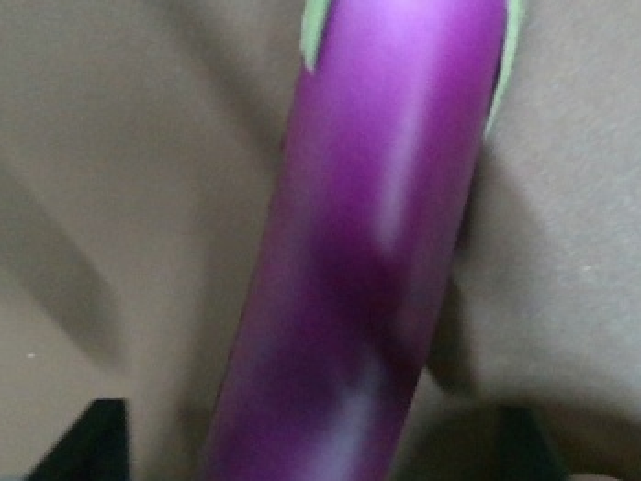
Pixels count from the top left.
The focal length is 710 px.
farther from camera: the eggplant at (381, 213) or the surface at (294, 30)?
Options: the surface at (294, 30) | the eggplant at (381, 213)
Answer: the surface at (294, 30)
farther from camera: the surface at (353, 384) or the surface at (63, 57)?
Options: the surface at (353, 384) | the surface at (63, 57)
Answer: the surface at (63, 57)
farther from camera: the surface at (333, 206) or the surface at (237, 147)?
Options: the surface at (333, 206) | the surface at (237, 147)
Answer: the surface at (237, 147)
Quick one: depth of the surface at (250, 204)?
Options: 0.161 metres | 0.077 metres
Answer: 0.161 metres
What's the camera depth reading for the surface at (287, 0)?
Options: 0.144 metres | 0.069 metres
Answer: 0.144 metres
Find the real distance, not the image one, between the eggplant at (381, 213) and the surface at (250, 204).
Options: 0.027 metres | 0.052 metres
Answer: 0.052 metres
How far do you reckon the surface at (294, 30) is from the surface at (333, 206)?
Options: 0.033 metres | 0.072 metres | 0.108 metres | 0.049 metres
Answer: 0.049 metres
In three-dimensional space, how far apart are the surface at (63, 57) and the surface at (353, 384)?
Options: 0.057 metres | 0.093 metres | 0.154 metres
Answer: 0.093 metres
